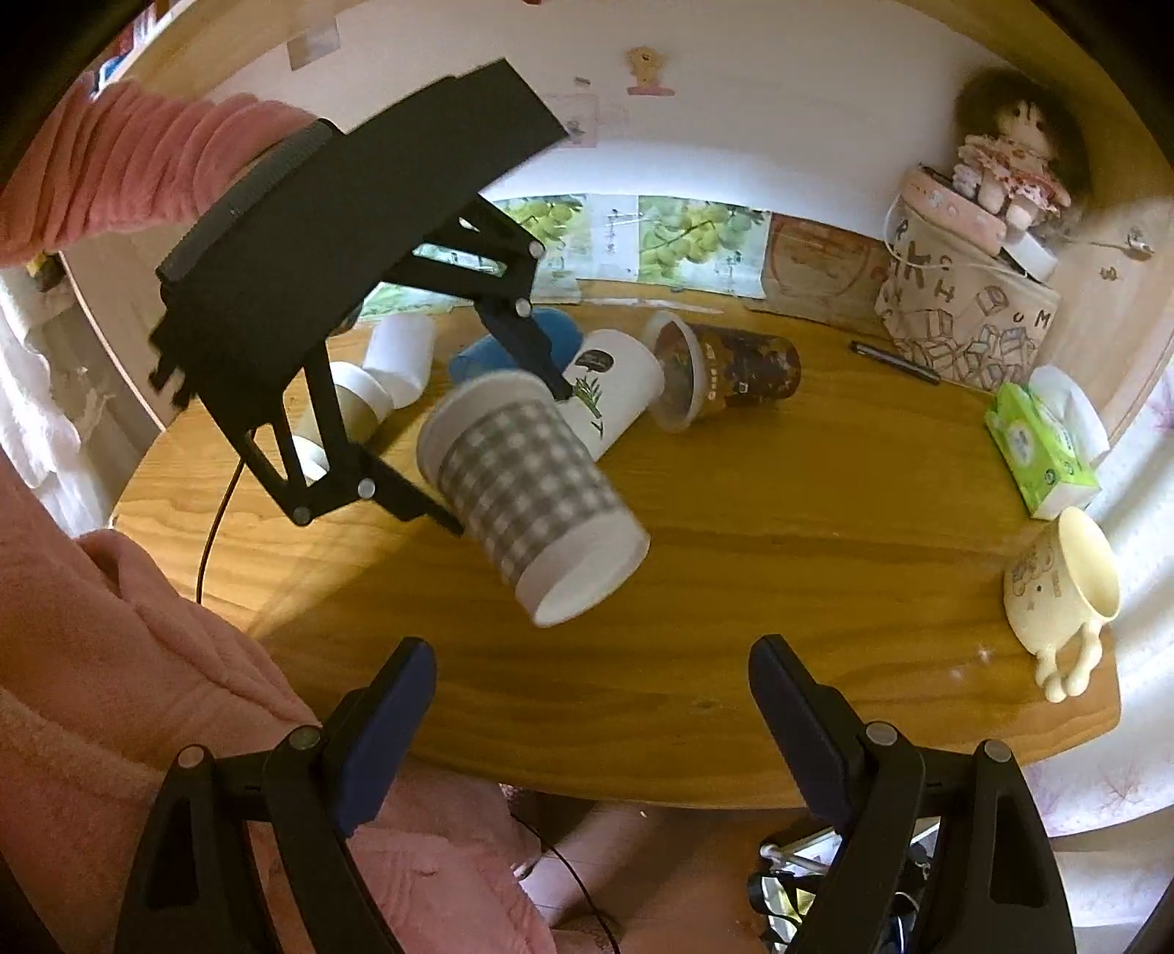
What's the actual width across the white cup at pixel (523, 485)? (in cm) 5.3 centimeters.
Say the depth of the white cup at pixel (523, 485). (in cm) 15.2 centimeters.
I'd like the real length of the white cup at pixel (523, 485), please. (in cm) 9.6 centimeters.
